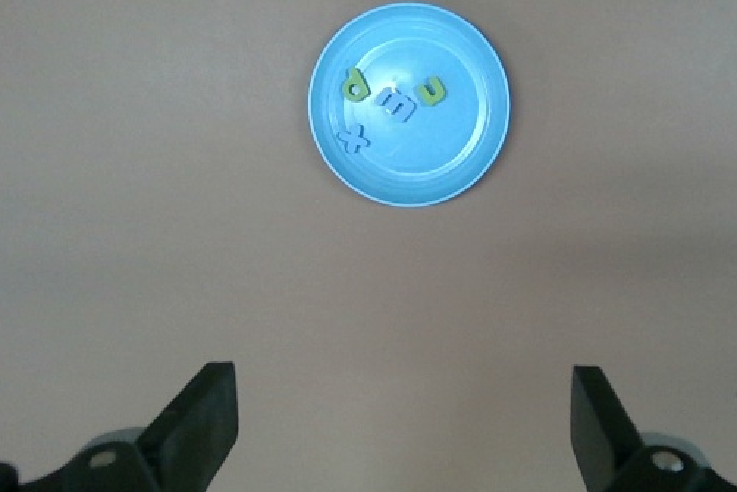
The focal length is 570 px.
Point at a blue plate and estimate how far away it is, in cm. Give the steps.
Pixel: (410, 88)
Endpoints: (408, 3), (408, 206)
Size in pixels = 206 − 3 = 203 px
Real size ≈ 20.0 cm
Depth = focal length × real size / size in pixels = 570 × 20.0 / 203 = 56.2 cm
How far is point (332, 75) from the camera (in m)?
0.574
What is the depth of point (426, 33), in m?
0.567
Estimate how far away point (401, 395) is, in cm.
62.5
